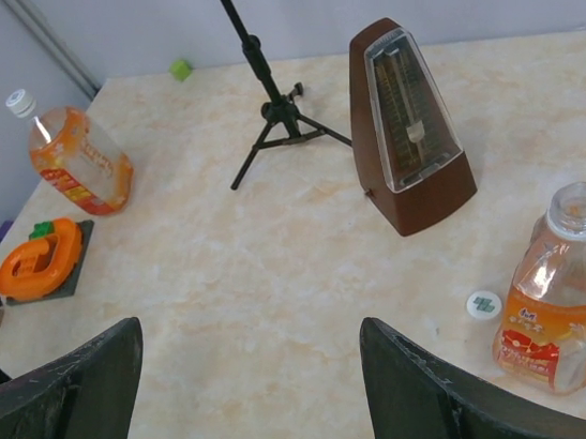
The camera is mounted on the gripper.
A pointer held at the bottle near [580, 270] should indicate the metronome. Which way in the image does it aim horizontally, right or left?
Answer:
Left
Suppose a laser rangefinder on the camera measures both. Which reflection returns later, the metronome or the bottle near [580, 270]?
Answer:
The metronome
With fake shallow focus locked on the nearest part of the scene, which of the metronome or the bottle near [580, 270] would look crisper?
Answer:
The bottle
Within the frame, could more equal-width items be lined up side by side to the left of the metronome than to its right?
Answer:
Yes
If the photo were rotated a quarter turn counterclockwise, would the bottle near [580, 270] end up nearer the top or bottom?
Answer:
Top
